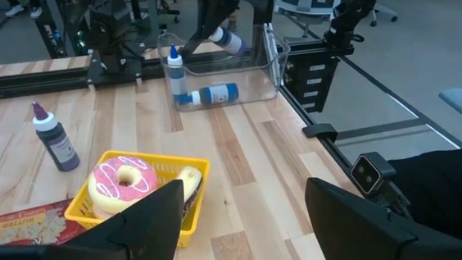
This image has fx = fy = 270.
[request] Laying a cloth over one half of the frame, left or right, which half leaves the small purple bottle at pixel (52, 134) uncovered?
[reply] right
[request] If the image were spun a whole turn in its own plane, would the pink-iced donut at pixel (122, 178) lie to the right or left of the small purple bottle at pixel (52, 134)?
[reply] right
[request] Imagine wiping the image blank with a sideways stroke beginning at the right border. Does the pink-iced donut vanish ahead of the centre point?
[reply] no
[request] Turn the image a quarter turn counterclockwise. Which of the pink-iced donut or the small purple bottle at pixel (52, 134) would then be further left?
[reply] the small purple bottle
